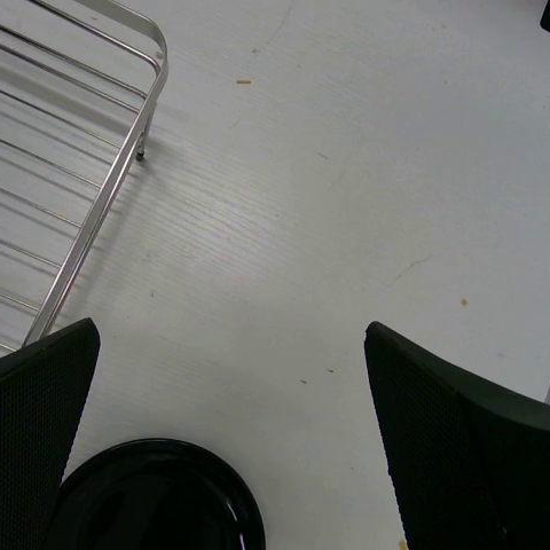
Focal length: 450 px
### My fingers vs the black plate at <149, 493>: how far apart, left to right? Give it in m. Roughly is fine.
0.06 metres to the left, more or less.

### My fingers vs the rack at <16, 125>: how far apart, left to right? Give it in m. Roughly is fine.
0.16 metres to the left, more or less.

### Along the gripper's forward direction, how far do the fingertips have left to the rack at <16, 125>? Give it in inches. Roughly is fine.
8 inches.

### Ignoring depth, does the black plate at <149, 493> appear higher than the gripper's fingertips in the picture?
No.

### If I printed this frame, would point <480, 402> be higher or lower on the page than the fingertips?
Point <480, 402> is lower in the frame.

